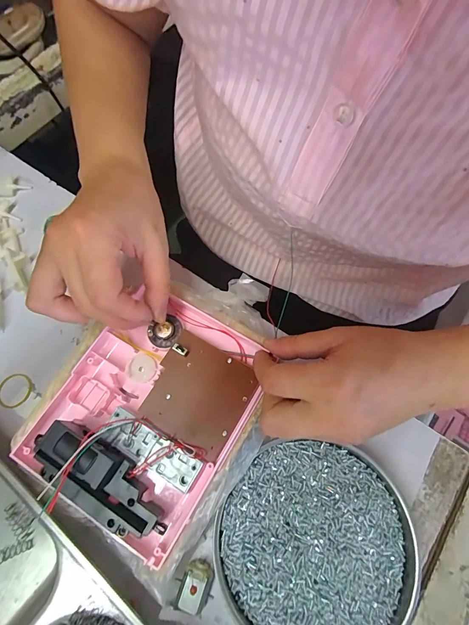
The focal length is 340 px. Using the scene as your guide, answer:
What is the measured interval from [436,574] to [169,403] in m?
0.223

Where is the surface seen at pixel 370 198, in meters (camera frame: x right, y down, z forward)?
(0.091, -0.076, 0.225)

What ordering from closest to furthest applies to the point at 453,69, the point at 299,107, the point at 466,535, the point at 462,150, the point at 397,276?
the point at 453,69 → the point at 462,150 → the point at 299,107 → the point at 466,535 → the point at 397,276

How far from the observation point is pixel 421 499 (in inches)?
10.18

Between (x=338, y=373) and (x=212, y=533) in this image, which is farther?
(x=212, y=533)

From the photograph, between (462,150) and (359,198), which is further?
(359,198)

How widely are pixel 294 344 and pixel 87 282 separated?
150 millimetres

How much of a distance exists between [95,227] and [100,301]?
44 millimetres

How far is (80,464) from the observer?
21.2 cm

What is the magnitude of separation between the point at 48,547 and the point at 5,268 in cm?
25.5

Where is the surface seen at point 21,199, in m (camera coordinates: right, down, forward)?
(-0.237, -0.126, 0.375)

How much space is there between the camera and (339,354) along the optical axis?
0.217 metres

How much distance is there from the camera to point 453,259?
232 millimetres

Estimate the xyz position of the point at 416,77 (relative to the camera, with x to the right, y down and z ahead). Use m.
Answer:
(0.097, -0.125, 0.178)

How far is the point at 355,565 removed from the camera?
0.742 ft

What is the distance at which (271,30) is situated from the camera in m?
0.175

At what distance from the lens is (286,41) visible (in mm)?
177

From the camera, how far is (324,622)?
218 millimetres

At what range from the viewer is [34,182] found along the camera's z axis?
38.3cm

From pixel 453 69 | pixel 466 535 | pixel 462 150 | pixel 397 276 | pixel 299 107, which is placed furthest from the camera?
pixel 397 276

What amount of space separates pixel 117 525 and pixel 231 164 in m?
0.268

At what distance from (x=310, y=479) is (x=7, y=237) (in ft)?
1.220

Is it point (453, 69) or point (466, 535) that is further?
point (466, 535)
